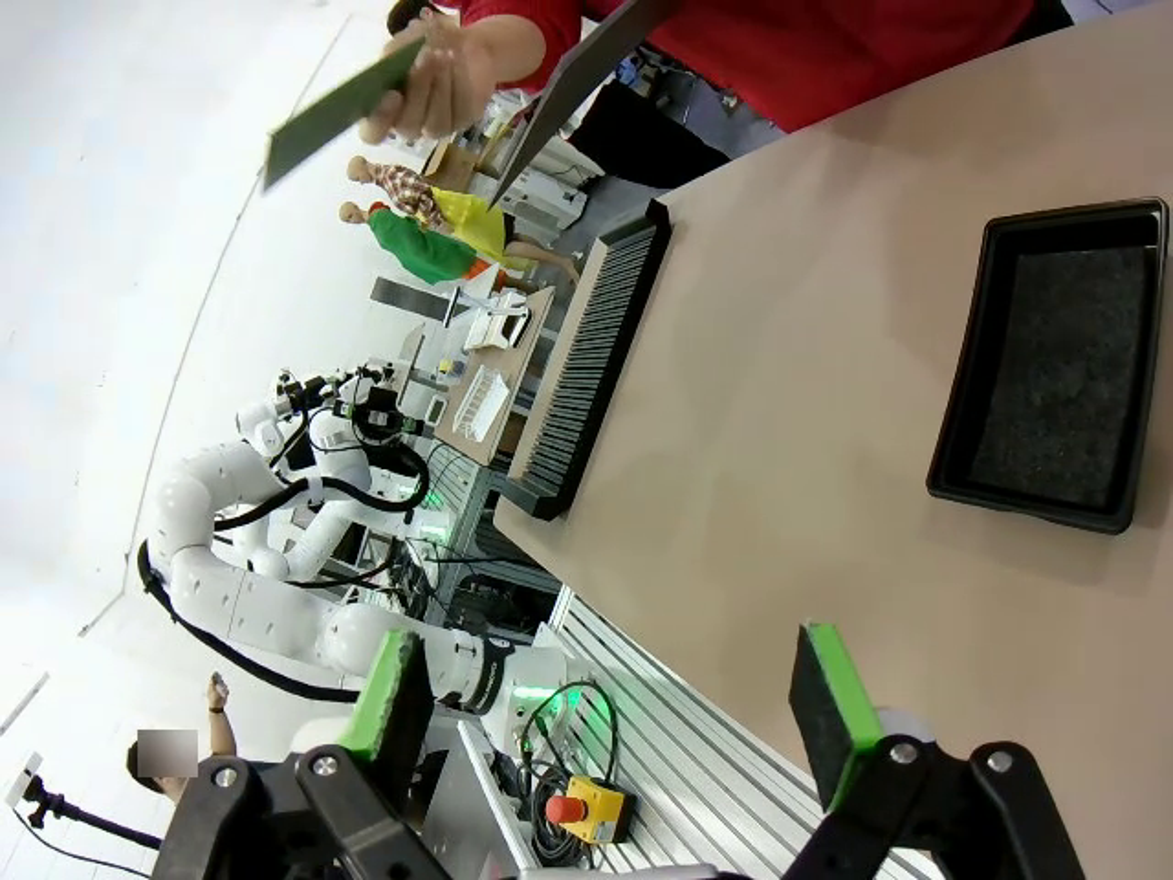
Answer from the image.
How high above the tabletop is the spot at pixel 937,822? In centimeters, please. 23.8
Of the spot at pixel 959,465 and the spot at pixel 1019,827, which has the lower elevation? spot at pixel 959,465
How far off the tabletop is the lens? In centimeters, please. 34.6
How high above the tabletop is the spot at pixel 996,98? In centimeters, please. 0.0
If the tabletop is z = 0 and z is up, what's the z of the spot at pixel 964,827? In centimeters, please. 23.3
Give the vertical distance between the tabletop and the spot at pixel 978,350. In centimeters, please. 2.6
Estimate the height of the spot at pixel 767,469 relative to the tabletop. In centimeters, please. 0.0
